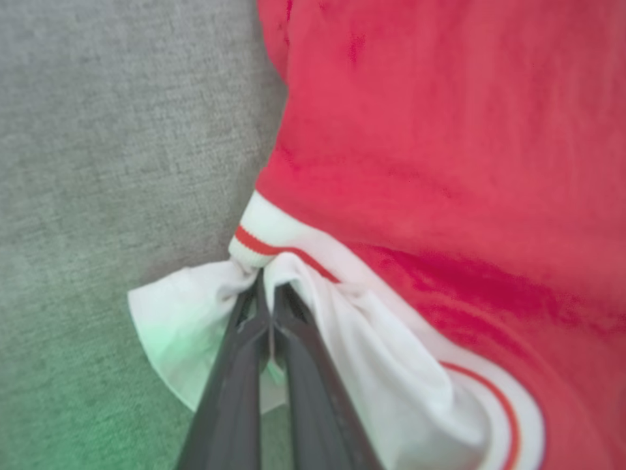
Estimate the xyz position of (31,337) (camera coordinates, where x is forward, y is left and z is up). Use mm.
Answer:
(71, 71, -26)

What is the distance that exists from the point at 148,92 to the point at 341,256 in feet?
0.25

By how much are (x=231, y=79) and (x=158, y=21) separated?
0.085 feet

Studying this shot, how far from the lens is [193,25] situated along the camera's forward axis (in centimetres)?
8.6

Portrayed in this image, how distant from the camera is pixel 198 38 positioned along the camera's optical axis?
8.6 cm

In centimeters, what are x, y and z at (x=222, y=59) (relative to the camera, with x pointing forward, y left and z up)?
(8.8, 2.6, 5.1)

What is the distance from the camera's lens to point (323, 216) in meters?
0.10

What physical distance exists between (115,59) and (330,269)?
8.8cm

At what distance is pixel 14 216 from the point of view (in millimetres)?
71

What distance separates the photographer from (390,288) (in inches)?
4.29

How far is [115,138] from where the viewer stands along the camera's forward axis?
0.08 m

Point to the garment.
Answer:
(475, 170)

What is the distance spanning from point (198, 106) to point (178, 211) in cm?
3.1

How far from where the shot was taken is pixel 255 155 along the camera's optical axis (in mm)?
92

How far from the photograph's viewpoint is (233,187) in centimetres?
9.0
